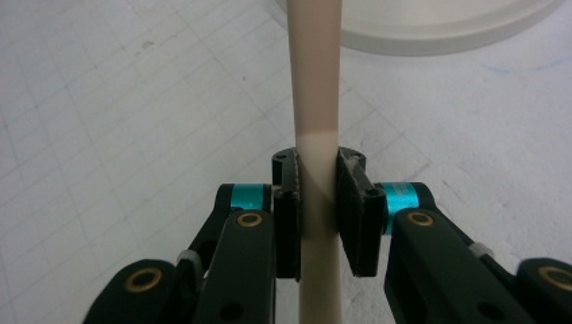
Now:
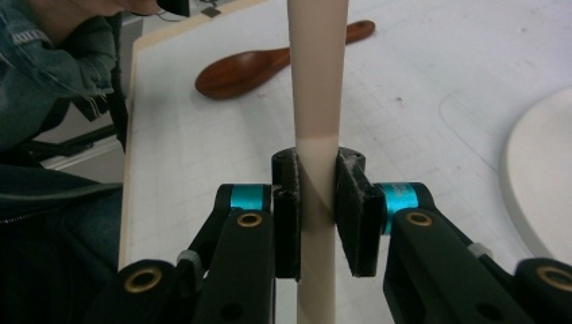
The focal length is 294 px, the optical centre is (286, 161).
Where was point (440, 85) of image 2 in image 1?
out of view
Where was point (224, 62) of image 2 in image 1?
out of view
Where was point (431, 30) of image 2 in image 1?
out of view
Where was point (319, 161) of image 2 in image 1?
moved
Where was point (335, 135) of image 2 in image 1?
moved
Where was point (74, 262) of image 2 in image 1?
out of view
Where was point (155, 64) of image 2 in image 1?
out of view
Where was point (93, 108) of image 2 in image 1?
out of view
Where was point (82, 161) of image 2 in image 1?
out of view
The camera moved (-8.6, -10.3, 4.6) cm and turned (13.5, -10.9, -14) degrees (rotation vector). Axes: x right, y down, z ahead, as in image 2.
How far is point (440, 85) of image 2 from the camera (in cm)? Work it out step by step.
Same point in image 1: out of view, so can't triangulate
Depth by eye ≈ 26.5 cm
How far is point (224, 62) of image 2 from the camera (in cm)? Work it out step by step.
Same point in image 1: out of view, so can't triangulate
Depth by eye ≈ 34.3 cm
